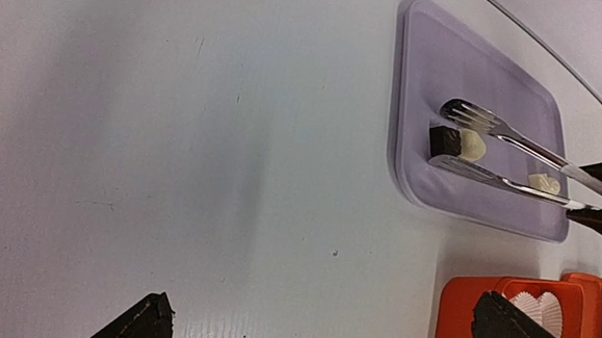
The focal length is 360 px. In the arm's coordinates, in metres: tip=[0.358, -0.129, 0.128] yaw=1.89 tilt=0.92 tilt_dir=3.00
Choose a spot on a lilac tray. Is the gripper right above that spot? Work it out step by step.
Lilac tray: pixel (449, 62)
Where the gripper would land: (219, 286)
Error right in the image ≈ 0.215 m
Error up in the image ≈ 0.212 m
Image right, in the arm's axes = (cos(yaw), sin(yaw)) = (cos(1.89), sin(1.89)) = (-0.314, 0.949)
Image up, in the arm's axes = (-sin(yaw), cos(yaw)) = (-0.949, -0.314)
Move = error right × image right + error up × image up = 0.215 × (-0.314, 0.949) + 0.212 × (-0.949, -0.314) = (-0.269, 0.137) m
Goal = tip + move = (0.358, -0.129) + (-0.269, 0.137) = (0.089, 0.008) m
Distance to move = √((-0.269)² + 0.137²) = 0.302 m
Lined up (within 0.02 m)? 0.302 ≥ 0.02, so no
